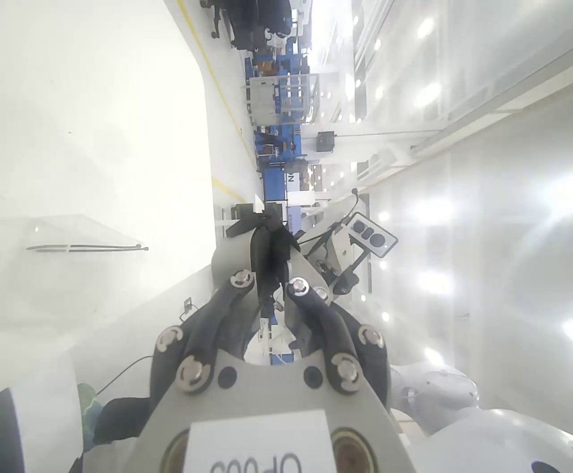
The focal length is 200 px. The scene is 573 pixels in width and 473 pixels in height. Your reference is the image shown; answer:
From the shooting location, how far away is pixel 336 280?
19.0 cm

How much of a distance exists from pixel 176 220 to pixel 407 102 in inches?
255.77

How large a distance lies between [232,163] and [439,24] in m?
5.081

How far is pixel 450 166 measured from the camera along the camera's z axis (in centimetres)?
445.6

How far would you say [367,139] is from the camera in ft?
18.363

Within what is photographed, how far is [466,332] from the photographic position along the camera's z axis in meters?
3.871

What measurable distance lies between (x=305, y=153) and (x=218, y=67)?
134.60 inches

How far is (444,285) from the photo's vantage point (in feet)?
14.092

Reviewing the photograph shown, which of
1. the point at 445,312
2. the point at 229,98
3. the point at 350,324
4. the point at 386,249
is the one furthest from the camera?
the point at 445,312

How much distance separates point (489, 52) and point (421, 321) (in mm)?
5317

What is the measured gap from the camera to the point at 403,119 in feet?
16.503

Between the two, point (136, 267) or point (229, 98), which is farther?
point (229, 98)

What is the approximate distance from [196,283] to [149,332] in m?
0.664

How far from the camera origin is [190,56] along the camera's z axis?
1.729 feet

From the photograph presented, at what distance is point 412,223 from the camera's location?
16.700ft

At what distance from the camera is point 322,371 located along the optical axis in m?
0.061

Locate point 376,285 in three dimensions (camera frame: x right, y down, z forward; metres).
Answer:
(2.992, 1.480, 5.906)

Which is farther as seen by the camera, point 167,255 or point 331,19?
point 331,19

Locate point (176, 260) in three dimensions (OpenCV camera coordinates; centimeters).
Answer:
(-21.5, 5.5, 43.4)

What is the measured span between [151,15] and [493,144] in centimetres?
572.1

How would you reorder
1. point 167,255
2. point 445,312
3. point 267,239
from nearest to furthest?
point 267,239 < point 167,255 < point 445,312

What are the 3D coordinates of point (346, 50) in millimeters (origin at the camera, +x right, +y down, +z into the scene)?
(1896, -4942, 5359)

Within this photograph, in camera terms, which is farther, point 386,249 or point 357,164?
point 357,164
